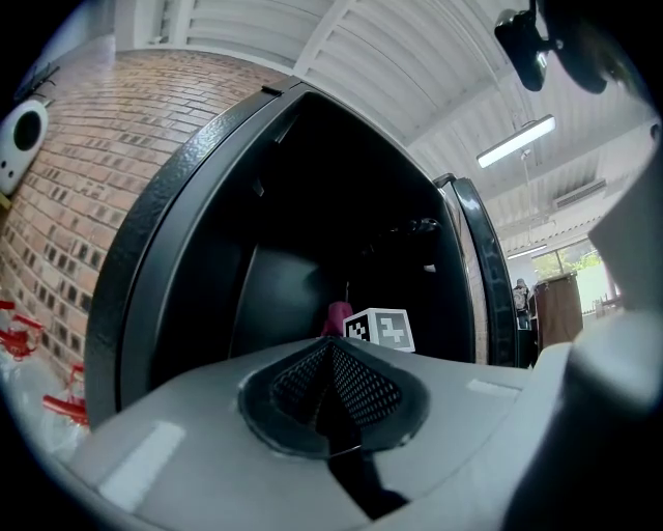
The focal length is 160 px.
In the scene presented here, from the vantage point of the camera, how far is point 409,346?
189 millimetres

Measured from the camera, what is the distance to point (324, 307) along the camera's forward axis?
40.8cm

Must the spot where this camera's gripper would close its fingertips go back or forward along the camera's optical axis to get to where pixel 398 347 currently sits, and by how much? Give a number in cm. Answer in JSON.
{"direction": "forward", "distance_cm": 7.5}

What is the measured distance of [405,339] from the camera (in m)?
0.193

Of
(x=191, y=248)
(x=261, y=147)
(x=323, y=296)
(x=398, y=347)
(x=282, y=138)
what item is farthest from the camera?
(x=323, y=296)

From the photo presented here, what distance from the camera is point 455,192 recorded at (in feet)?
0.852

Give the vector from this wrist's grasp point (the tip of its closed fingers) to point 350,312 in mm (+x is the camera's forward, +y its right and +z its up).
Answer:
(249, 37, -67)

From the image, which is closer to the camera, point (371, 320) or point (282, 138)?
point (282, 138)

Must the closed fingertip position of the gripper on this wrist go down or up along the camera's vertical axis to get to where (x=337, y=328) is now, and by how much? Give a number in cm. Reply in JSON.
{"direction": "down", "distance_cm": 9.3}

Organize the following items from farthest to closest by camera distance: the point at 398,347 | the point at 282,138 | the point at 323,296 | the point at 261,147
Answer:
the point at 323,296 → the point at 398,347 → the point at 282,138 → the point at 261,147

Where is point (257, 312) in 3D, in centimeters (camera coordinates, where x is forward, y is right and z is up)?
(31.6, -16.3, -11.1)

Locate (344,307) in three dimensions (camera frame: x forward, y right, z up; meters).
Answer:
(0.358, 0.030, -0.107)

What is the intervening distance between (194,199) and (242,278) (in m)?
0.302

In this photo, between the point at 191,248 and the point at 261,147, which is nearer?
the point at 191,248

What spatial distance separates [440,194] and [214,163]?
0.366 metres

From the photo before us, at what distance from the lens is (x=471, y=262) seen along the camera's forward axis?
21.8 centimetres

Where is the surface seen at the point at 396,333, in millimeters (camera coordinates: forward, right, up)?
(195, 88, -98)

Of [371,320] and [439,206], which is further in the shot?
[439,206]

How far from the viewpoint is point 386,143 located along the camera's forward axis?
0.206 metres

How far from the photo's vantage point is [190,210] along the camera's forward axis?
0.049 meters

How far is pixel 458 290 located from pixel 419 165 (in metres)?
0.237

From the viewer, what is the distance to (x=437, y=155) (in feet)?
5.548

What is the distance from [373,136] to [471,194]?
22.2cm

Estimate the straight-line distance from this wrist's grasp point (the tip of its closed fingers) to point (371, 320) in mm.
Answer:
102

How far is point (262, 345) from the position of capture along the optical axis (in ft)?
0.985

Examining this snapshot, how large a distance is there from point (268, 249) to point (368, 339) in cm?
30.0

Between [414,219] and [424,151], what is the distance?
2.288 meters
